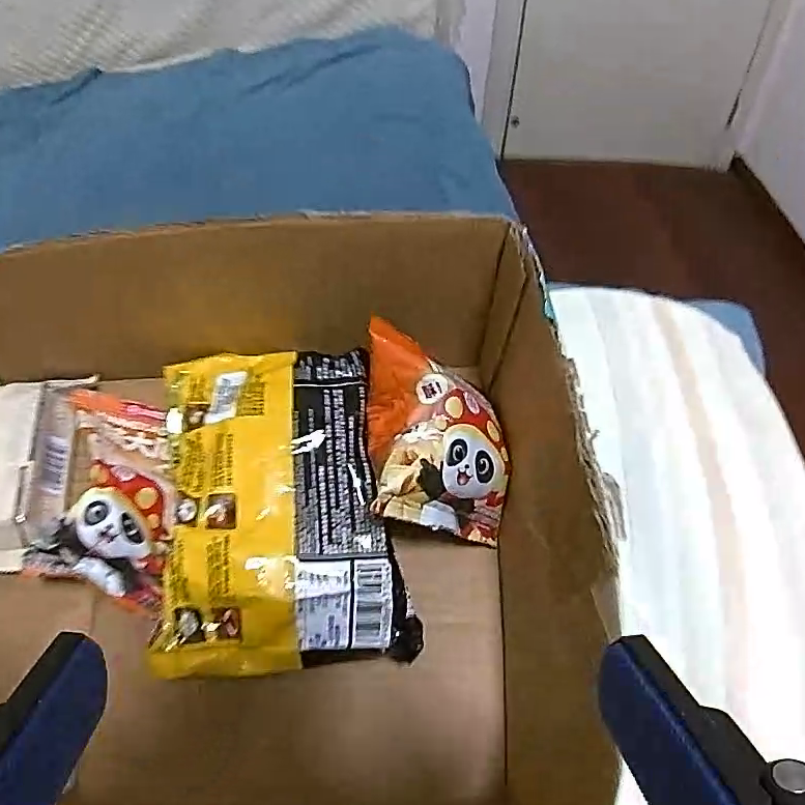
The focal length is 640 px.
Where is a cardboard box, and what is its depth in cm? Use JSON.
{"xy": [478, 755], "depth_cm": 27.5}
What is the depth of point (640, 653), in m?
0.101
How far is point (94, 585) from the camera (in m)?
0.320
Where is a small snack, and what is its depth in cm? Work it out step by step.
Pixel: (432, 428)
Opposite edges: (367, 428), (502, 433)
Apparent size = √((502 − 367)² + (433 − 428)²) = 135 px
True size ≈ 6.4 cm
Distance = focal length × true size / apparent size = 640 × 6.4 / 135 = 30.3 cm
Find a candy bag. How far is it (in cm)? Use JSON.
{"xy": [282, 573], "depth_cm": 28.1}
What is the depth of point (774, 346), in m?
1.551
